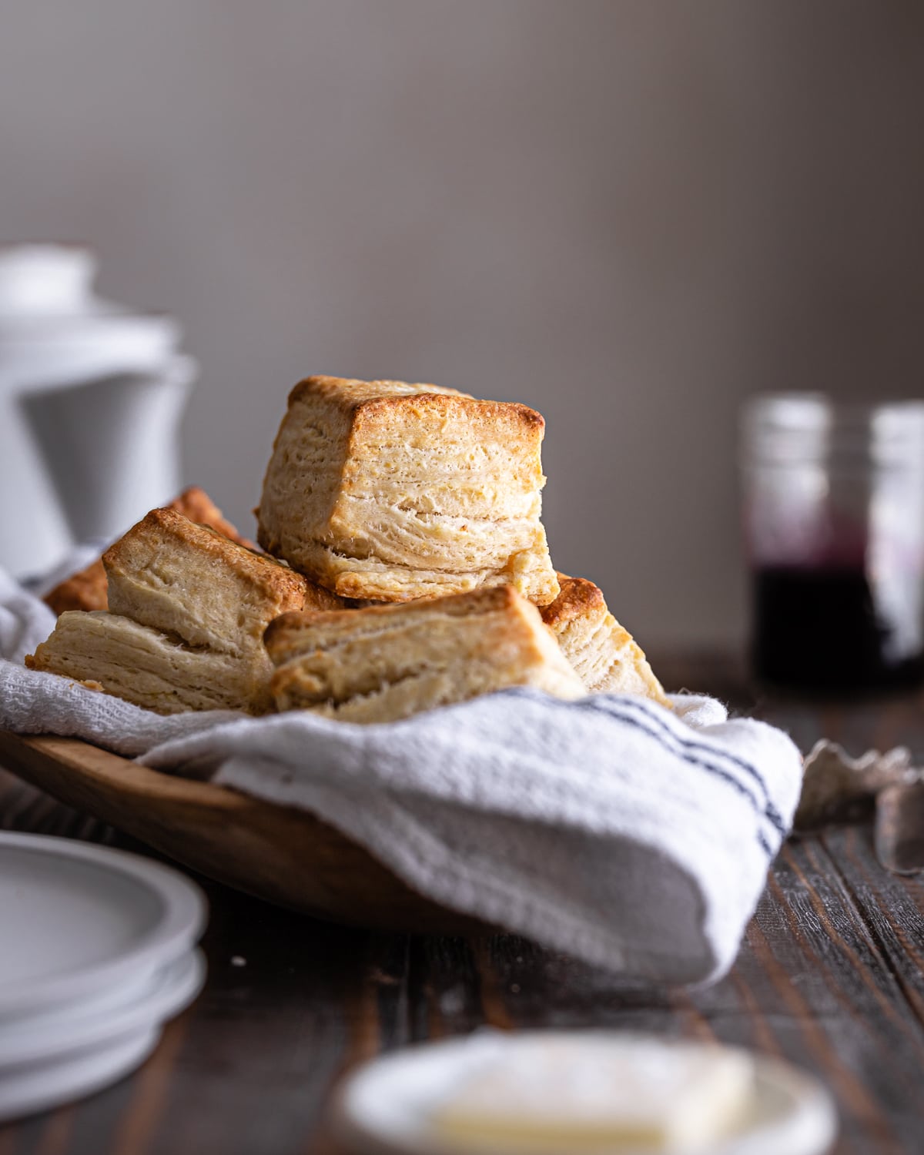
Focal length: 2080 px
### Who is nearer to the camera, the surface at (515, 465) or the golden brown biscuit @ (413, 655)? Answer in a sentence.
I'd say the golden brown biscuit @ (413, 655).

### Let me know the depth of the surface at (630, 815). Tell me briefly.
Roughly 16.7 inches from the viewpoint.

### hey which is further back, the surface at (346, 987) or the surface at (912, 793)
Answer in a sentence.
I think the surface at (912, 793).

